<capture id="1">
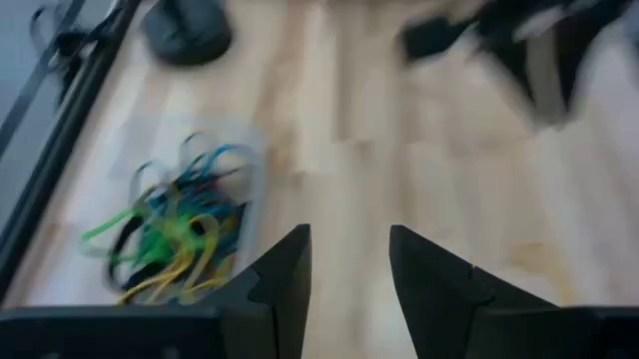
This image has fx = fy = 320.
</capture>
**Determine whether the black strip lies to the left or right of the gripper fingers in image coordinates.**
left

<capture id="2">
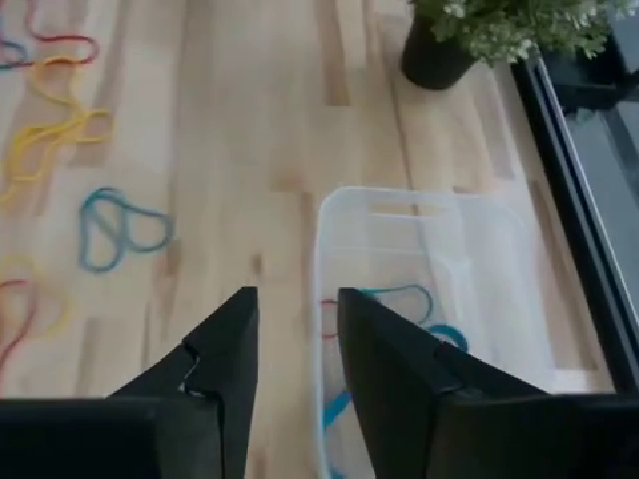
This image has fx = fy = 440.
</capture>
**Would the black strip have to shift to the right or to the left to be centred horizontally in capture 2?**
left

